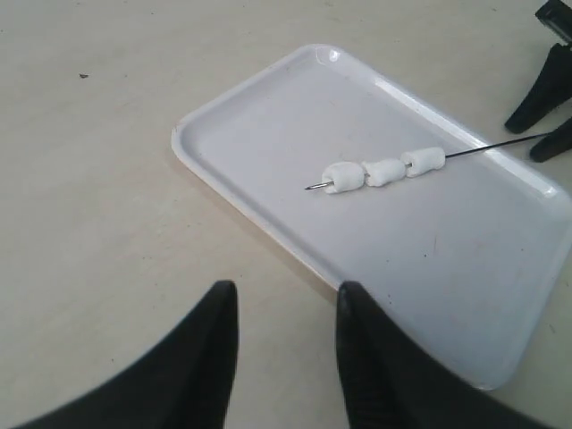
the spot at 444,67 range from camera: 16.6 inches
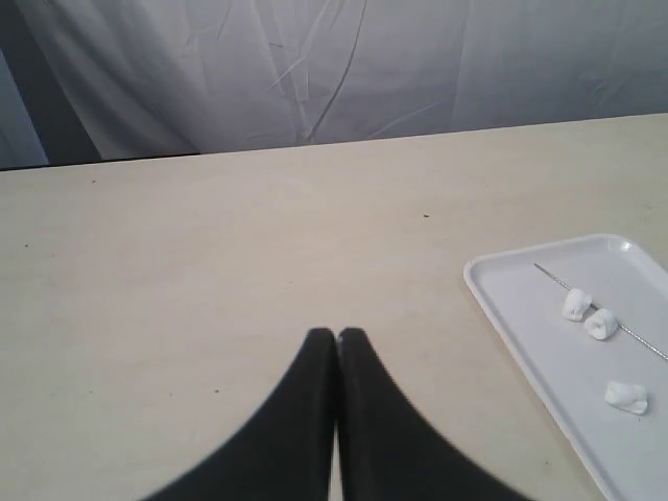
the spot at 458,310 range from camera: 18.6 inches
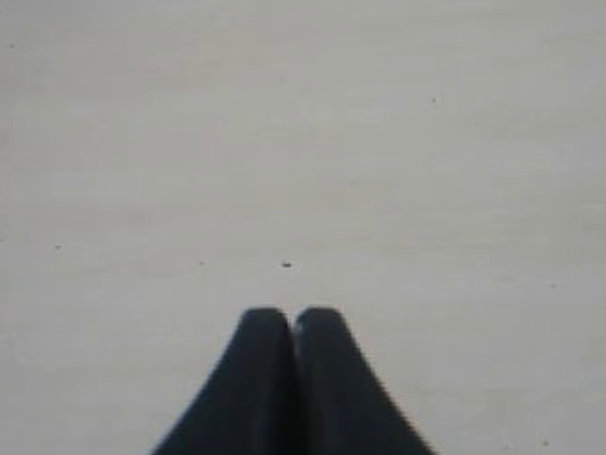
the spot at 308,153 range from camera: 16.4 inches
